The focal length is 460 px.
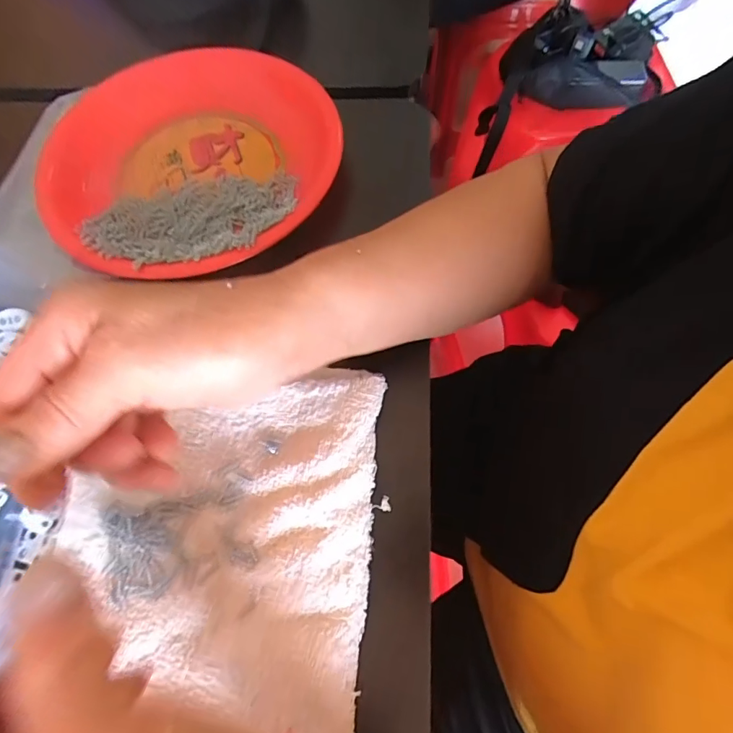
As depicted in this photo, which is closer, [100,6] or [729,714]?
[729,714]

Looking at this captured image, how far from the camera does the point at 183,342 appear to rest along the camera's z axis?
176mm

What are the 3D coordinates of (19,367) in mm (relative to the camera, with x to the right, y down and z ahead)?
(-131, 0, 179)

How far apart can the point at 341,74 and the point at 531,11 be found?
0.43m

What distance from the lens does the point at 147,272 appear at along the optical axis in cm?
31.0

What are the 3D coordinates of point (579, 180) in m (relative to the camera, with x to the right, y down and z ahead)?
(0.137, -0.119, 0.290)

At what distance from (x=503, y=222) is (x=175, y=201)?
9.74 inches

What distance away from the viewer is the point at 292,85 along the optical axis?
0.37 meters

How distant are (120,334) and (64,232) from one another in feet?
0.75

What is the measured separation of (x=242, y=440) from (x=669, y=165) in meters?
0.30

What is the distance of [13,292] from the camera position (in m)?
0.32

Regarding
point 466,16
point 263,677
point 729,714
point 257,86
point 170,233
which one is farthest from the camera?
point 466,16

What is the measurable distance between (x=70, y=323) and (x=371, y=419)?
154 millimetres

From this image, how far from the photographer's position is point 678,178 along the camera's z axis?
26.8 centimetres

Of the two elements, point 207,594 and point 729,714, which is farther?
point 207,594

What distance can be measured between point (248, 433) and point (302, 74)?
294mm

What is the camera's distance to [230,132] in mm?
386

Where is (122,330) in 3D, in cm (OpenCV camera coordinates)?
(-8.8, -1.3, 16.8)

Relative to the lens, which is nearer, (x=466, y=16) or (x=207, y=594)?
(x=207, y=594)

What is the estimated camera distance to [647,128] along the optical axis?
257 mm

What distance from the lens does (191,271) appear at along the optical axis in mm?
312

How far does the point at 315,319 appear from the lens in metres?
0.21

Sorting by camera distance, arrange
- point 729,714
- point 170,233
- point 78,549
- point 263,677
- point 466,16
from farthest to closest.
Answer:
point 466,16
point 170,233
point 78,549
point 263,677
point 729,714
